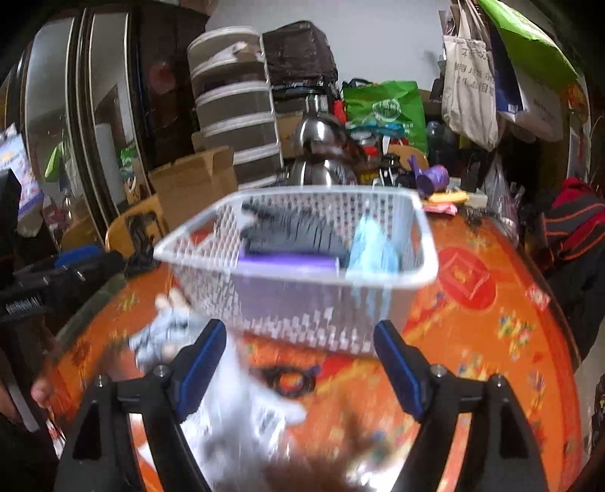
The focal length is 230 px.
The photo places pixel (346, 84) at a depth of 1020 mm.
Measured from the camera, the closer of pixel (369, 168) and pixel (273, 314) is pixel (273, 314).
The range from the camera to pixel (318, 119) is 407 mm.
Checking pixel (383, 83) against pixel (311, 413), the farther from the camera turns out to be pixel (383, 83).
Measured from the camera, pixel (258, 245) is 276 mm away.
